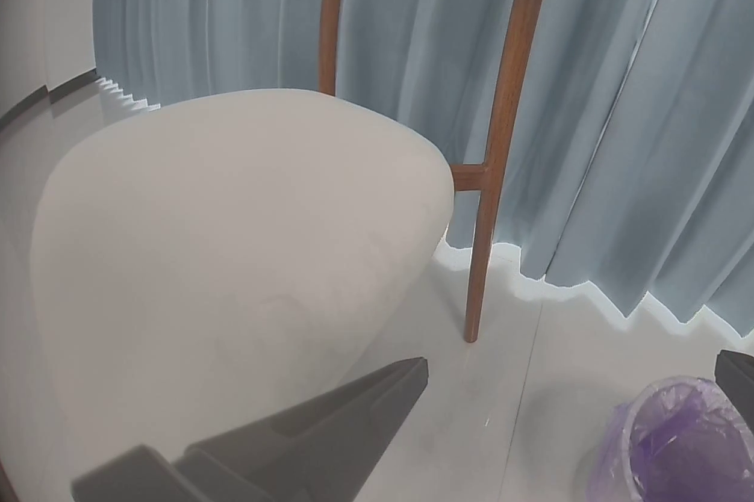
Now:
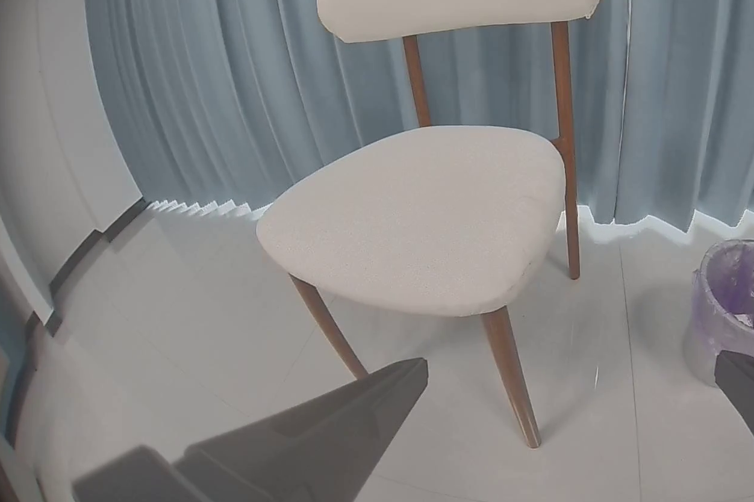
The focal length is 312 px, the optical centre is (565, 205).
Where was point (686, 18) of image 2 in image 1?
[712, 61]
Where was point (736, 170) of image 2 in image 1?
[709, 261]
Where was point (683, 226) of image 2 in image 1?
[626, 307]
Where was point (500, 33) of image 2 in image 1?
[470, 3]
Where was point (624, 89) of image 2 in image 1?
[605, 124]
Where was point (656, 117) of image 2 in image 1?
[634, 171]
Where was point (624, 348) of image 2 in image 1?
[499, 457]
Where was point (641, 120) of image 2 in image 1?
[613, 169]
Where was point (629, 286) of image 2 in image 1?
[534, 370]
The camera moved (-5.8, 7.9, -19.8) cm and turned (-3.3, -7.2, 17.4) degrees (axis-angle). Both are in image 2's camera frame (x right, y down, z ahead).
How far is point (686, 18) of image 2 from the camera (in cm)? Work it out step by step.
Same point in image 1: (712, 61)
Lens distortion: too large to triangulate
Estimated depth ≈ 66.3 cm
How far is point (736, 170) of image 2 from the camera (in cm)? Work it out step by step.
Same point in image 1: (709, 261)
Lens distortion: too large to triangulate
Estimated depth ≈ 85.9 cm
